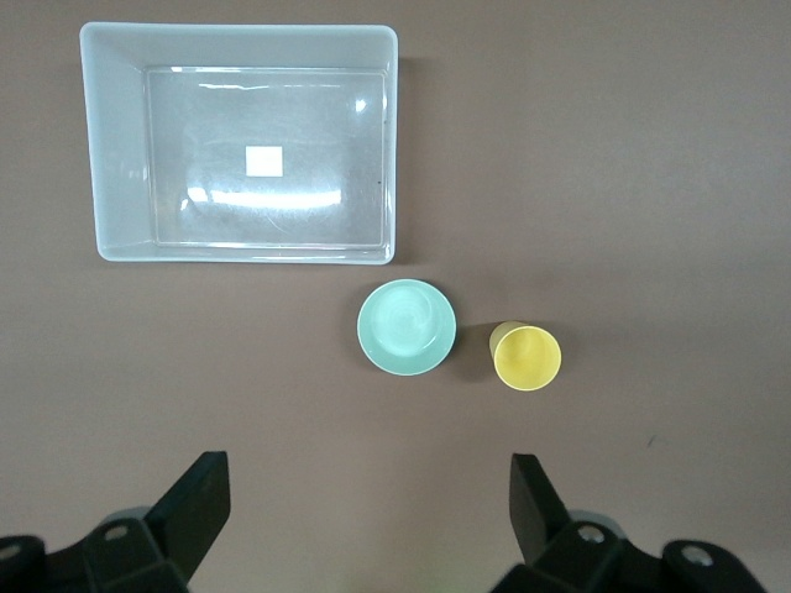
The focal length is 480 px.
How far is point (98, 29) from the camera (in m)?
0.474
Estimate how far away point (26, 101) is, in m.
0.580
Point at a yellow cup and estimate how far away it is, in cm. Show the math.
Position in the image: (525, 352)
Edges: (492, 355), (560, 355)
Apparent span = 560 - 492 = 68 px
True span ~ 7.8 cm
Distance = focal length * true span / apparent span = 480 * 7.8 / 68 = 55.1 cm
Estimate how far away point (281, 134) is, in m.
0.587
